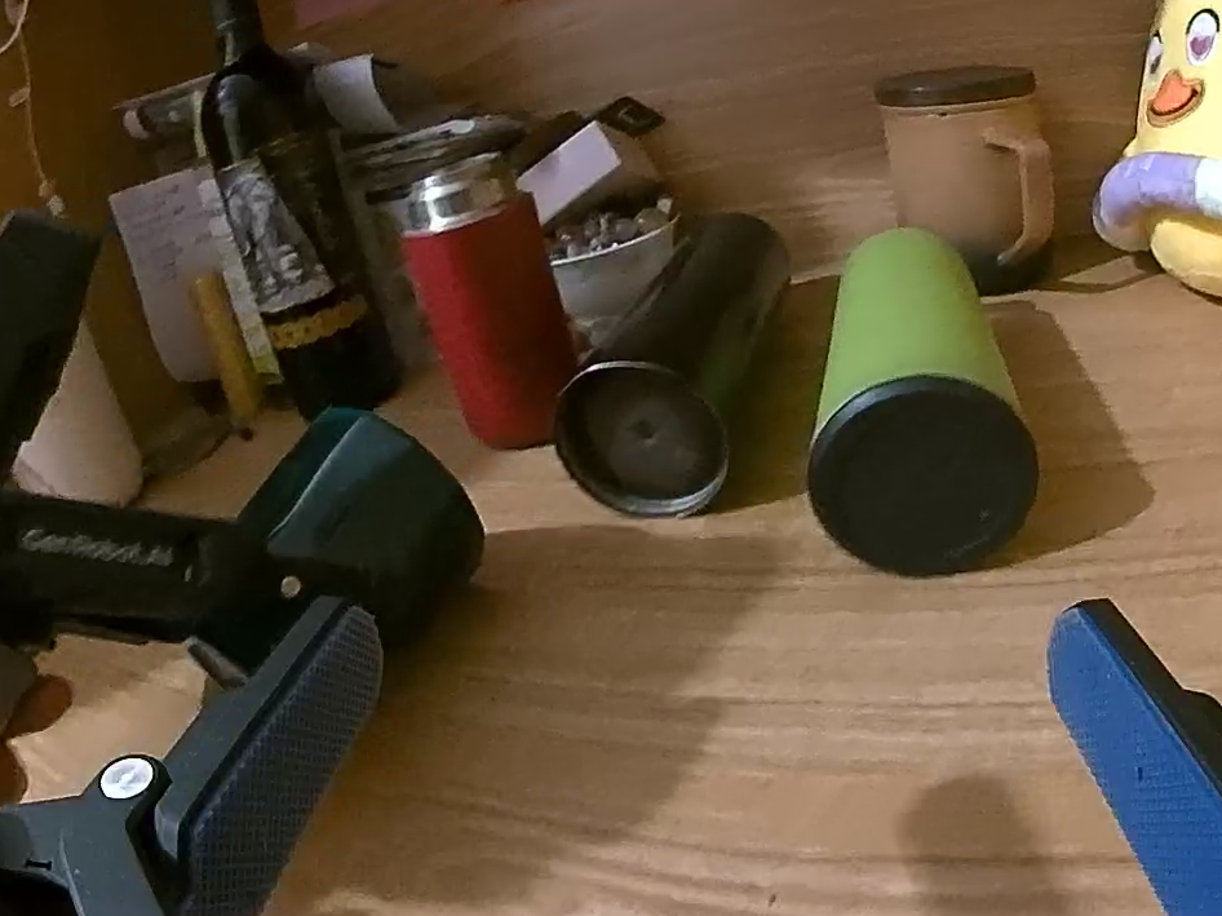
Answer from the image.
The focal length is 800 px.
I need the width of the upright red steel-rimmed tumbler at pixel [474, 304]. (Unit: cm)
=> 6 cm
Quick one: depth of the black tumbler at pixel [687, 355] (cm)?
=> 28 cm
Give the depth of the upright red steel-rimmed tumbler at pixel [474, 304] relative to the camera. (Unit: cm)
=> 33 cm
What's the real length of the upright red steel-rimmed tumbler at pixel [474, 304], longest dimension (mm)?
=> 131 mm
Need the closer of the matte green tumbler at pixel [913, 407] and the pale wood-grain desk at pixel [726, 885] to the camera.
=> the pale wood-grain desk
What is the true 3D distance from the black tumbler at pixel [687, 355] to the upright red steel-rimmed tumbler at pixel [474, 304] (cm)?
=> 11 cm
